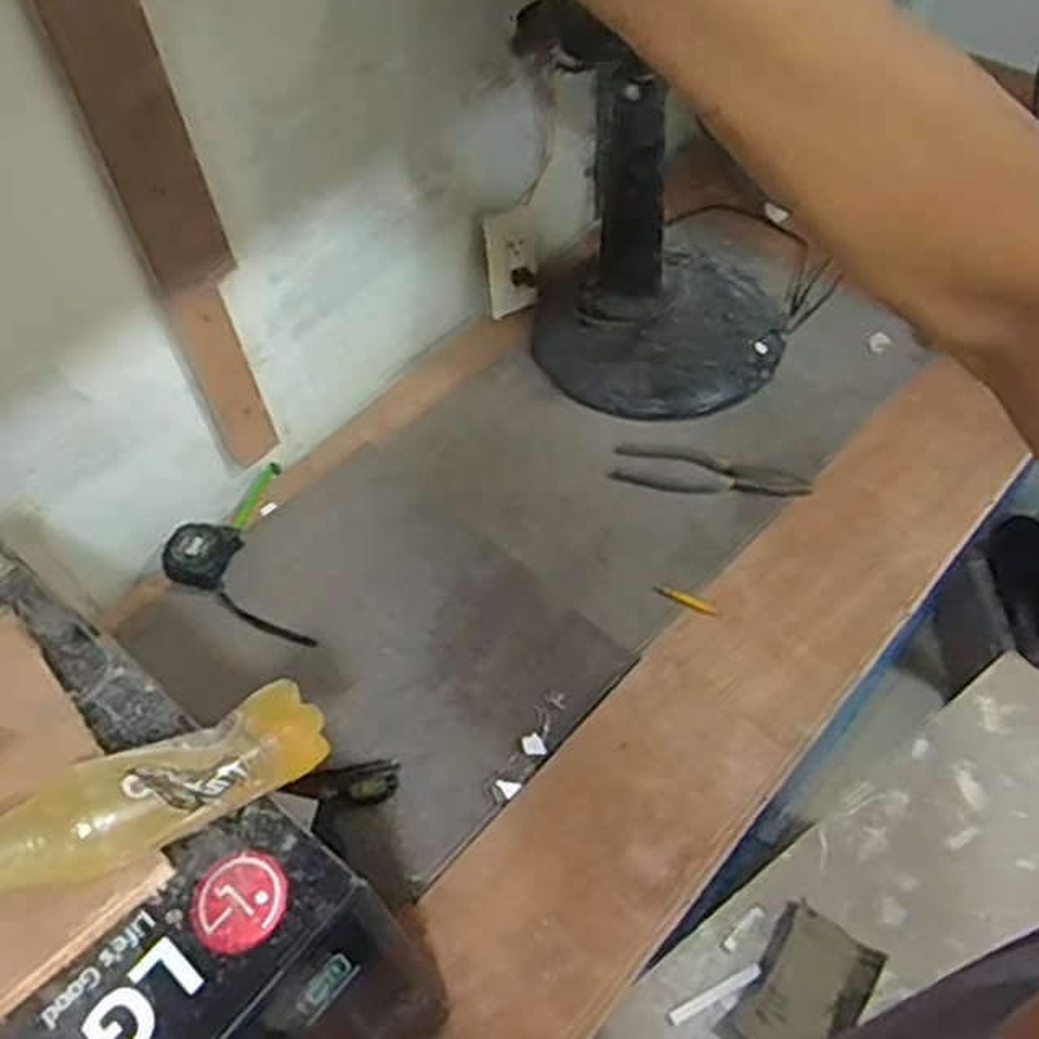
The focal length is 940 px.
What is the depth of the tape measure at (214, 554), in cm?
97.6
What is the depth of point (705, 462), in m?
1.005
